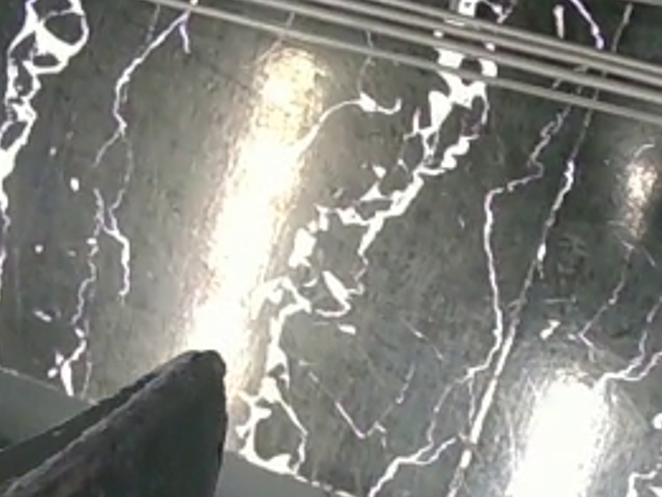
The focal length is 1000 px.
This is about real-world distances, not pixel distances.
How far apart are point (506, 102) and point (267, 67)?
91 millimetres

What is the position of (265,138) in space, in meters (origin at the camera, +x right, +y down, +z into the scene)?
(-0.024, -0.042, 0.389)

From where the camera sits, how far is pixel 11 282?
0.422 meters

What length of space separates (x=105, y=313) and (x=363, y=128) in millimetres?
128

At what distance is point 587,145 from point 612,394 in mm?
94

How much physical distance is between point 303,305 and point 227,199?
5.0 cm

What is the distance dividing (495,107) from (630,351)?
104 millimetres

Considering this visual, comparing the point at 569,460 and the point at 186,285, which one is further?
the point at 186,285

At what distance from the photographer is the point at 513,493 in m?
0.379

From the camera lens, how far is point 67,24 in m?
0.405

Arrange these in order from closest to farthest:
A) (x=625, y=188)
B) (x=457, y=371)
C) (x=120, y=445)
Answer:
(x=120, y=445) → (x=625, y=188) → (x=457, y=371)

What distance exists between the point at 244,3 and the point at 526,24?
0.106 meters

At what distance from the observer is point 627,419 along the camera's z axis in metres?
0.364

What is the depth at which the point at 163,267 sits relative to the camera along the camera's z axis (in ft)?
1.329

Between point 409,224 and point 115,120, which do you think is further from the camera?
point 115,120

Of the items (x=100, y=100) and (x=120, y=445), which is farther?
(x=100, y=100)

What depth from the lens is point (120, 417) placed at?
0.124 m

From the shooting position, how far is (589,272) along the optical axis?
363 mm

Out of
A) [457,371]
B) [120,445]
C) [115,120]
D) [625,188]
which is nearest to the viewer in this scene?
[120,445]

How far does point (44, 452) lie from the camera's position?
11.3 cm

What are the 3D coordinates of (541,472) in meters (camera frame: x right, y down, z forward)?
(0.081, 0.087, 0.375)

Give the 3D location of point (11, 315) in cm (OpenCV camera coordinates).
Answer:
(-12.5, 2.7, 42.4)

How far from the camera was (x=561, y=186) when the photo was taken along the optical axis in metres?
0.362
